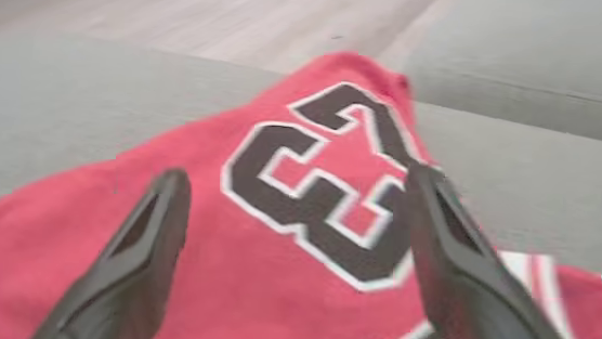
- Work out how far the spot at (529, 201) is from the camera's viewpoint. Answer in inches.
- roughly 10.6 inches
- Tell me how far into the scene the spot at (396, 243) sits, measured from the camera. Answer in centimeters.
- roughly 18.2 centimeters
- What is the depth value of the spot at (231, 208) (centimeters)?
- roughly 19.7 centimeters
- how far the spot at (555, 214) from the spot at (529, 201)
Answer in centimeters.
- roughly 1.3 centimeters
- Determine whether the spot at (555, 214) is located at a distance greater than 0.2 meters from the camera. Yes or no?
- yes
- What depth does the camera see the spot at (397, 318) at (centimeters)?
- roughly 17.2 centimeters
